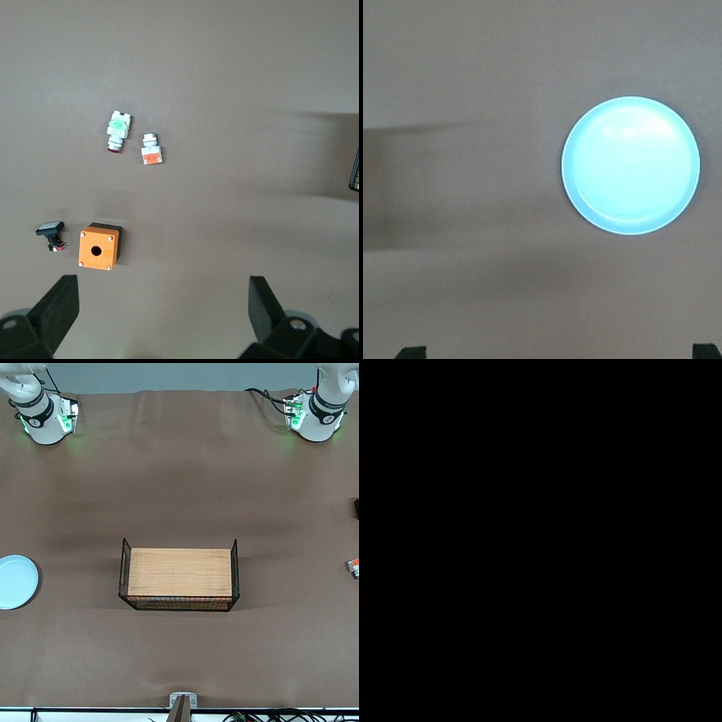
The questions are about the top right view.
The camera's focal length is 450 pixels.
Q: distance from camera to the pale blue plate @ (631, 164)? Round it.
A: 60cm
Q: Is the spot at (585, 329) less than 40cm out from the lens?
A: no
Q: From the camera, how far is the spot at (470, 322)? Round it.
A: 66cm
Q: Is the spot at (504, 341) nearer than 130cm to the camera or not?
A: yes
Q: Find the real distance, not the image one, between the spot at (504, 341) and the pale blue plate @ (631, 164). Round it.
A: 31cm
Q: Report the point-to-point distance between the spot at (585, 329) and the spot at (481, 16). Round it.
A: 45cm
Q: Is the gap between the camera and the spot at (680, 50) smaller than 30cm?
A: no
